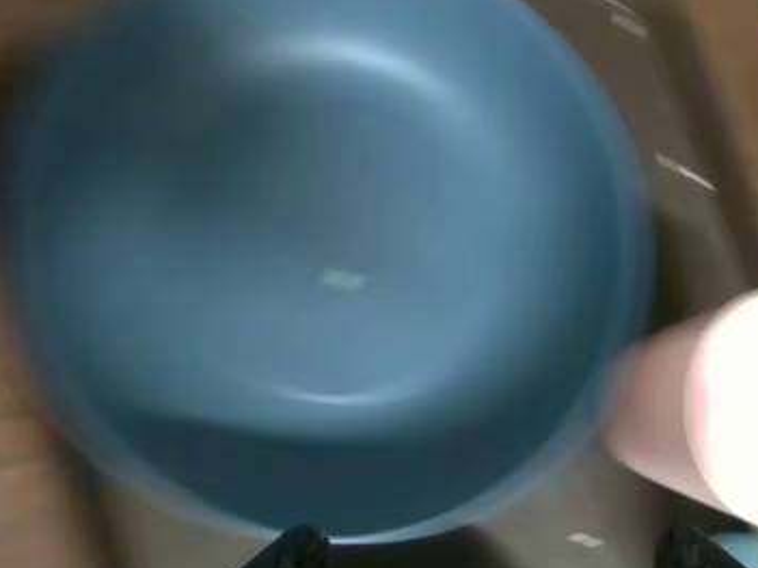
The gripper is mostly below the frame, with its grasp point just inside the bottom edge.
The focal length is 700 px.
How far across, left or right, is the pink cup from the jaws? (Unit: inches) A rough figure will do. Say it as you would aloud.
Right three inches
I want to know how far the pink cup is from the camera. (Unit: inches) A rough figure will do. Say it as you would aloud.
Nine inches
